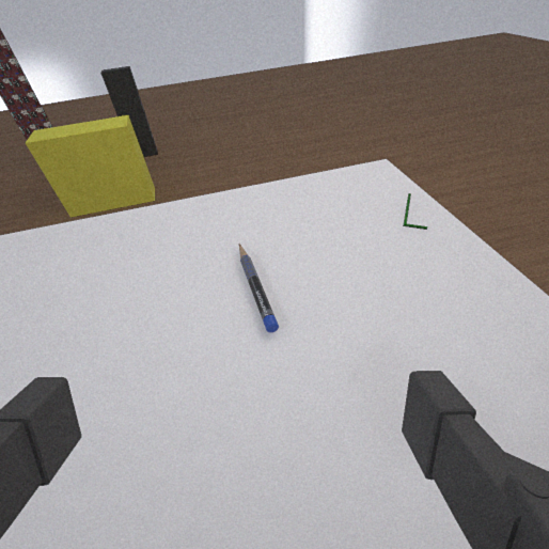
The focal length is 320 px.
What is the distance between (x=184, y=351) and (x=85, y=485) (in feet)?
0.32

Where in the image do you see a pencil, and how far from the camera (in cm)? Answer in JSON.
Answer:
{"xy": [259, 293], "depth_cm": 27.2}

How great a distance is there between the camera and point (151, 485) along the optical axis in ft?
0.60

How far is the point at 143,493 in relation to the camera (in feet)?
0.59

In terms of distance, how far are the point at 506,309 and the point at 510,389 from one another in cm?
7.2

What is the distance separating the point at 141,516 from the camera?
17.3 cm

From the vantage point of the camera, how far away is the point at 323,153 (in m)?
2.37

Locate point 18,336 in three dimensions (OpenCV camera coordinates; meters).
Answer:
(-0.216, 0.053, 0.267)

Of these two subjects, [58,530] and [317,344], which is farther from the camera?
[317,344]

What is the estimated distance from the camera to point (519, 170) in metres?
2.02

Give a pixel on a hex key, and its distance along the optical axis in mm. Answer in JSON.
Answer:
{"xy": [406, 216], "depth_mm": 347}

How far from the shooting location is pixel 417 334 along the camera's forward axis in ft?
0.81

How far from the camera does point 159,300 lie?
0.29 meters

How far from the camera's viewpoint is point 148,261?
12.85 inches

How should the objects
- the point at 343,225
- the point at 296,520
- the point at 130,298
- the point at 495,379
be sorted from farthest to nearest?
the point at 343,225, the point at 130,298, the point at 495,379, the point at 296,520

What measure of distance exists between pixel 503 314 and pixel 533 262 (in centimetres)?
154.5

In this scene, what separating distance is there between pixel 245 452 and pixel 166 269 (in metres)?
0.19

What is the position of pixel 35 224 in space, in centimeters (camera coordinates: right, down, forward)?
(-145.8, -30.2, 194.1)

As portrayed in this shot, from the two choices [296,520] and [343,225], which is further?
[343,225]
